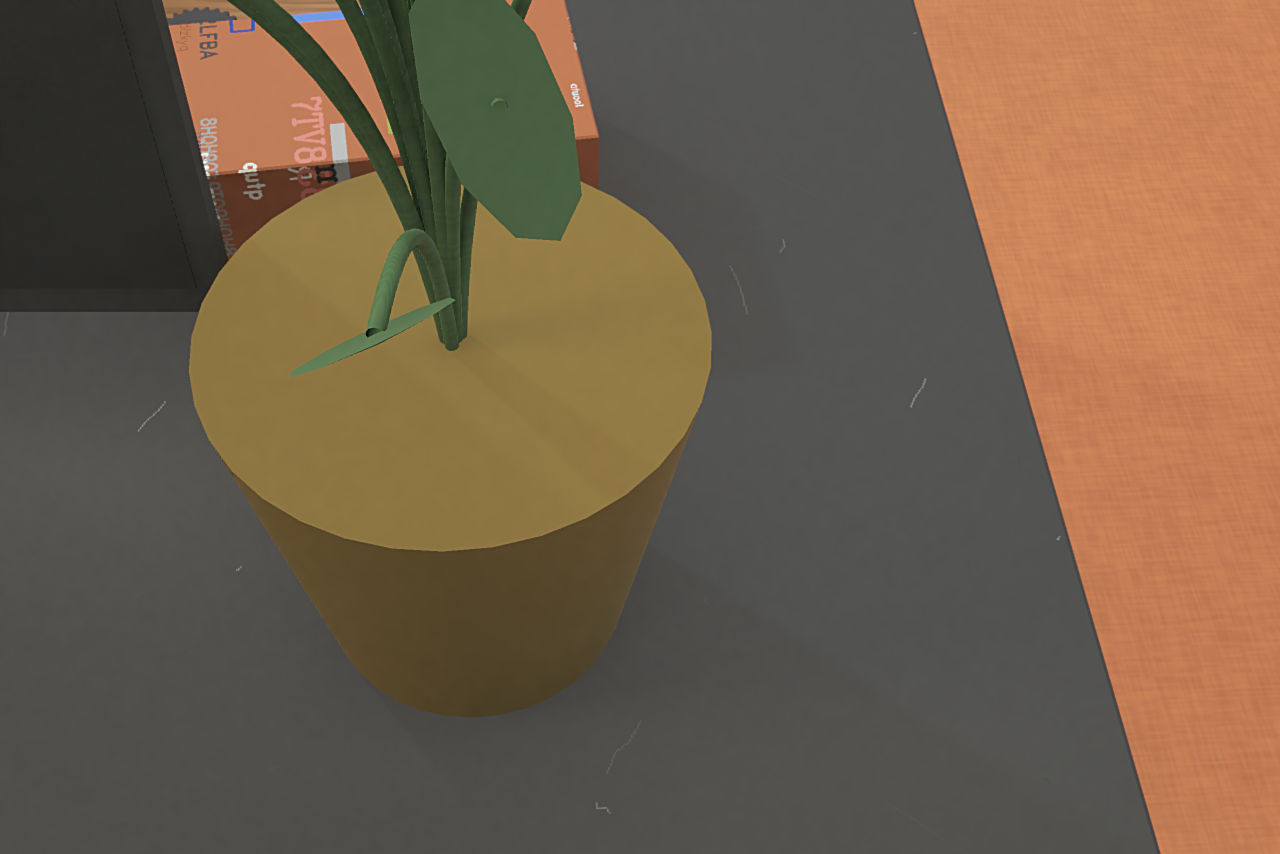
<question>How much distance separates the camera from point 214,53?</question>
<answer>60.0 cm</answer>
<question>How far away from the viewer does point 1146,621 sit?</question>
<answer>125.3 cm</answer>
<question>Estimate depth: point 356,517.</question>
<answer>37.9 cm</answer>
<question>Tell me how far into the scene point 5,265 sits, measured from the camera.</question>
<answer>44.8 cm</answer>
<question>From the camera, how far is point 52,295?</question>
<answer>46.0 cm</answer>
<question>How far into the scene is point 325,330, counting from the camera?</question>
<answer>41.7 cm</answer>
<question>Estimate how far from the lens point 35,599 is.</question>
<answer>50.9 cm</answer>
